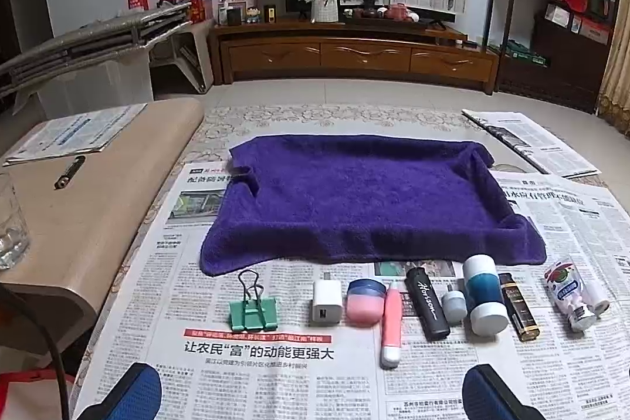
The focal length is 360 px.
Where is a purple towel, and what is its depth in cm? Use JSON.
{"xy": [326, 199], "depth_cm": 44.7}
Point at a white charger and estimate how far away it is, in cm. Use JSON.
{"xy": [326, 291], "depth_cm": 31.7}
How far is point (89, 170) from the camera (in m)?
0.447
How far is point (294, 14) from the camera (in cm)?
185.3
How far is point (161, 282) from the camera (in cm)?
35.8
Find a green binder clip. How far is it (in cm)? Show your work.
Pixel: (251, 315)
Endpoints: (237, 301), (275, 299)
Apparent span = √((275 - 237)² + (301 - 299)²) = 38 px
Real span ≈ 3.4 cm
Depth = focal length · real span / apparent span = 360 · 3.4 / 38 = 32.2 cm
